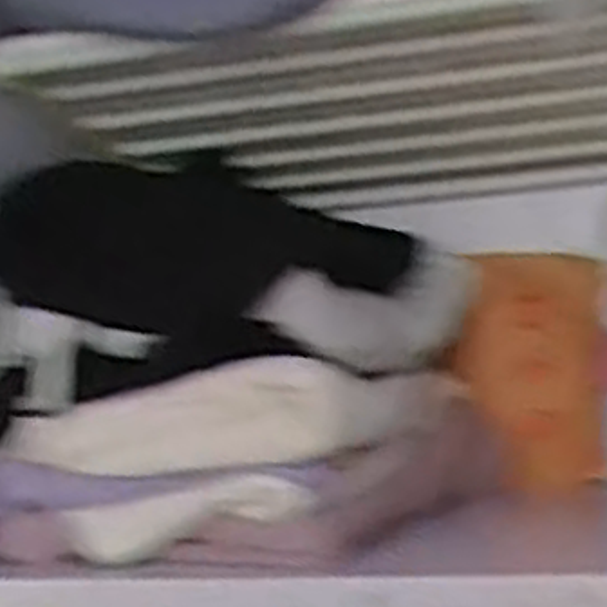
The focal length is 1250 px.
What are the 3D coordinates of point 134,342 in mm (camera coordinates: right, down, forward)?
(-120, 28, 904)

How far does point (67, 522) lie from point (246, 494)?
0.434 ft

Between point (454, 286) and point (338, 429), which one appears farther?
point (454, 286)

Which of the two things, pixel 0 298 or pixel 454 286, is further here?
pixel 454 286

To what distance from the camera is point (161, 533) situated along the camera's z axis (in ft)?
2.837

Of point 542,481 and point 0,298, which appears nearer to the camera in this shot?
point 0,298

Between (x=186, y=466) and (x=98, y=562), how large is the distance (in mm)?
88

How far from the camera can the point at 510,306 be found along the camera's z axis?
117.8 centimetres

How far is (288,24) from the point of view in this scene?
0.991 m

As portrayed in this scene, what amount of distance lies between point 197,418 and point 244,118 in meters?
0.354

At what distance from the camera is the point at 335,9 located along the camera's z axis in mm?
964

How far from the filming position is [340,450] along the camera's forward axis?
34.53 inches

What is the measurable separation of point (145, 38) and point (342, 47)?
158 mm

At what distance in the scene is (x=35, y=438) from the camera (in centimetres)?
88.8

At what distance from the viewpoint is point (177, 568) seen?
2.884ft

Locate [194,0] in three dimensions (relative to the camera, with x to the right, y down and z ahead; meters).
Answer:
(-0.084, -0.234, 0.970)

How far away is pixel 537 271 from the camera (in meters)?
1.181

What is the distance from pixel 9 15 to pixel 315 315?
320 millimetres

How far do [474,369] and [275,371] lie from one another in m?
0.373

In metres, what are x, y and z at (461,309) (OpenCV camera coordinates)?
(0.147, 0.006, 1.151)

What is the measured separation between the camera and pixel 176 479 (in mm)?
867
